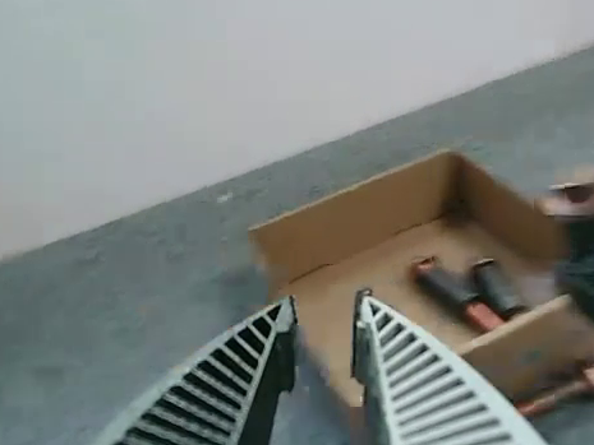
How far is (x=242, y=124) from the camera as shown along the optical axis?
0.513 m

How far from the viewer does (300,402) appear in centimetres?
31.0

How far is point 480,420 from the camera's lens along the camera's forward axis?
0.087m

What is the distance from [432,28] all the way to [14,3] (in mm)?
344

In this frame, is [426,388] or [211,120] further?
[211,120]

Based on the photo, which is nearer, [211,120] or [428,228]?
[428,228]

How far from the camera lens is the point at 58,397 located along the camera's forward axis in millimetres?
359

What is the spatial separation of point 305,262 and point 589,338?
17.8cm

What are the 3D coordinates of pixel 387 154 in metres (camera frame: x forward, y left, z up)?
(0.490, -0.078, 0.058)

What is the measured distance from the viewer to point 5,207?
1.573 feet

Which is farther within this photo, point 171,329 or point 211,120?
point 211,120

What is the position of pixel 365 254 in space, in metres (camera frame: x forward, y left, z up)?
(0.393, -0.047, -0.022)

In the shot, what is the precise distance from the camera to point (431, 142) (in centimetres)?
49.0

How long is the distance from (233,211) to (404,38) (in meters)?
0.226

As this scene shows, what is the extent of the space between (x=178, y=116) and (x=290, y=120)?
3.97 inches

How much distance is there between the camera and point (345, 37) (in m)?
0.507

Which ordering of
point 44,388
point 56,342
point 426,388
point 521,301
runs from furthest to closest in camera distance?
point 56,342, point 44,388, point 521,301, point 426,388

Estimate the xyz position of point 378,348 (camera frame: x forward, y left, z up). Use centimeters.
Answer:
(10.7, -1.5, -2.4)

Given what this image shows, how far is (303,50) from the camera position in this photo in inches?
19.66

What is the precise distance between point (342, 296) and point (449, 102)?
263mm

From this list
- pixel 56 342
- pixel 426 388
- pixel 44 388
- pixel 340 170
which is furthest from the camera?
pixel 340 170

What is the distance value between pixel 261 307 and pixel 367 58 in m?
0.267

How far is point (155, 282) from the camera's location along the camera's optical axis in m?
0.426
